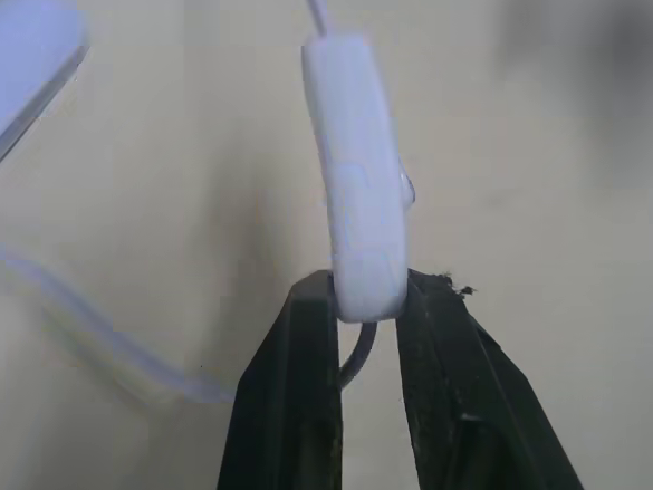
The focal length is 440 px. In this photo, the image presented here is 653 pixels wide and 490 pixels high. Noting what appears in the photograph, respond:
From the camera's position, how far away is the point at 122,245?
14.2cm

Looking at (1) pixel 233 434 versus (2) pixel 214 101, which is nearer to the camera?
(1) pixel 233 434

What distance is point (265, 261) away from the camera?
0.496ft

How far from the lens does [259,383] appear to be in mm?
67

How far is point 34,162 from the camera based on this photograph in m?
0.149

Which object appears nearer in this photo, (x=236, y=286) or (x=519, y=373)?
(x=519, y=373)

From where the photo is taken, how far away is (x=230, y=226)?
15.3cm

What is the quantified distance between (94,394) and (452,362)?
0.105 m

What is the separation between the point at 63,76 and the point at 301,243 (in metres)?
0.108

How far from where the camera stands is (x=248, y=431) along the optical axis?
0.062 meters

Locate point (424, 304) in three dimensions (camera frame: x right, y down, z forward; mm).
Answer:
(17, 10, 75)

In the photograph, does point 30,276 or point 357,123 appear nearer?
point 357,123

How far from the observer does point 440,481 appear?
2.61 inches

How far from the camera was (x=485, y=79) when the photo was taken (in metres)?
0.206

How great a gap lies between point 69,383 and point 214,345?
41 millimetres

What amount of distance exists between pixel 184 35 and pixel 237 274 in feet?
0.351

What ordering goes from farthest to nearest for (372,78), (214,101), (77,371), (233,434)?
(214,101) > (77,371) > (372,78) > (233,434)

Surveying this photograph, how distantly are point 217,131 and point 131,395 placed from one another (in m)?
0.097

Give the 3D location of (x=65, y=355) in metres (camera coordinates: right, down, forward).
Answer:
(-0.076, 0.032, 0.127)

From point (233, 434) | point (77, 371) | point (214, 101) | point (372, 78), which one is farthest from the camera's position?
point (214, 101)

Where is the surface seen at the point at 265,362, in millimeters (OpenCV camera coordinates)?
(-10, 18, 69)

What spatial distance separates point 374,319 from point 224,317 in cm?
7.2

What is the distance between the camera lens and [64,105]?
6.34 inches
